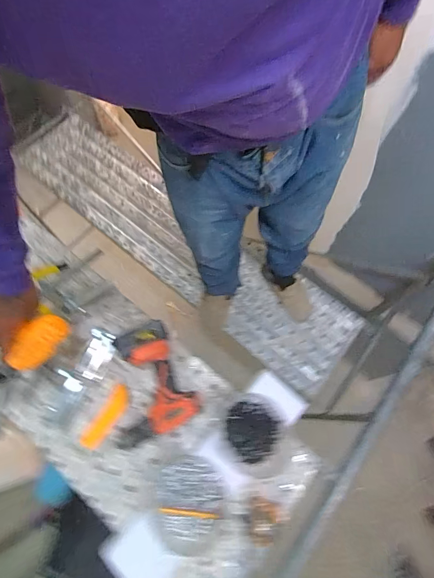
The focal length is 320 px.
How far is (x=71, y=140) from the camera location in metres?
1.614

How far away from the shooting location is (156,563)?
64.5 centimetres

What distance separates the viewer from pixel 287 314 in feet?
4.169

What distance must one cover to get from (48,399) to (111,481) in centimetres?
24.2

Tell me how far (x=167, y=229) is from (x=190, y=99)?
113.9 centimetres

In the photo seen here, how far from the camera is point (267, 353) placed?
1.237 metres

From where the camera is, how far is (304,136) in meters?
0.532

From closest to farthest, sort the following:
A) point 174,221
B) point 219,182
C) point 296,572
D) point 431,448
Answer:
point 219,182 → point 296,572 → point 174,221 → point 431,448

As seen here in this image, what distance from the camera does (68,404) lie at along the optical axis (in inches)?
30.01

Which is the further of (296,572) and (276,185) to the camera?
(296,572)

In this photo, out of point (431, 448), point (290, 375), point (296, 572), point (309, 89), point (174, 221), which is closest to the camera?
point (309, 89)

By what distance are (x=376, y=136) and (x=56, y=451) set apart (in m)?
1.219

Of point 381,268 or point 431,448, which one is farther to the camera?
point 431,448

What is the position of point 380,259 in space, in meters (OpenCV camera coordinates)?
(0.669, -0.121, 1.323)

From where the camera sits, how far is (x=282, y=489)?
0.699 m

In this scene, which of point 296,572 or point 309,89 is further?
point 296,572

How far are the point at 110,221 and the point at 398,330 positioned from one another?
1442 mm

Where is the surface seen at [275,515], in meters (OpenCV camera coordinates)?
(0.121, 0.473, 0.674)

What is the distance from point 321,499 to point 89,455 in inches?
20.74

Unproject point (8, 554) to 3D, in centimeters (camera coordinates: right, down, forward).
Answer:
(-114.3, 145.5, 176.8)

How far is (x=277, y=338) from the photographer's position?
1.263 metres

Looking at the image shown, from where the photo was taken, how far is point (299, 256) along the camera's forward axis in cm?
105.1

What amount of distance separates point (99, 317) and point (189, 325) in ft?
6.054
